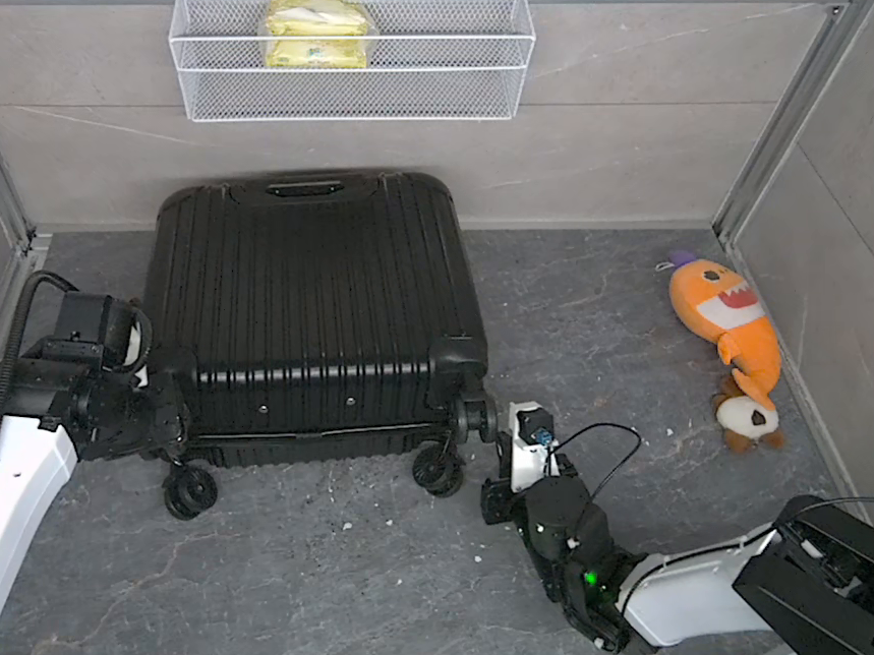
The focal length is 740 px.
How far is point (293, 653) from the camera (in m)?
0.820
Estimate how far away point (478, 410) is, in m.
0.797
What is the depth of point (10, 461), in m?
0.495
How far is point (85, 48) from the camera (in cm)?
101.7
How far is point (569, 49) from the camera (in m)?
1.014
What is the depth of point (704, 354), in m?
1.072
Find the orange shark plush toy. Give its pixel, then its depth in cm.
(716, 303), 103.1 cm
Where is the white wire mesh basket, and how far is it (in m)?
(281, 51), 0.882 m
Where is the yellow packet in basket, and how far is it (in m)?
(303, 30), 0.895 m
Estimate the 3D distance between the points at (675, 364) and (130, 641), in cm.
81.1
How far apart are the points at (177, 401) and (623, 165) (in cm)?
82.4
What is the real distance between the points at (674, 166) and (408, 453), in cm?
64.1
